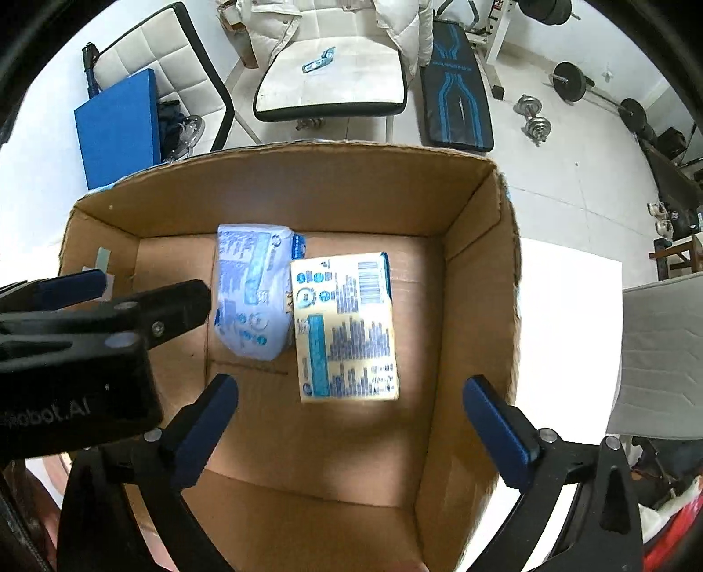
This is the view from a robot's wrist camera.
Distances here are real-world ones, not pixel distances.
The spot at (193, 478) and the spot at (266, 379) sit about 14.7 cm from each other.
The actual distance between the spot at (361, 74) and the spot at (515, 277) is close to 75.3 cm.
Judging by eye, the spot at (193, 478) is 5.9 cm from the camera.
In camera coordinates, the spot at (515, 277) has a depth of 9.7 cm.
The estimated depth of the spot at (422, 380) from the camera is 19.3 cm.
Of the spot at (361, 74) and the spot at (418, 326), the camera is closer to the spot at (418, 326).
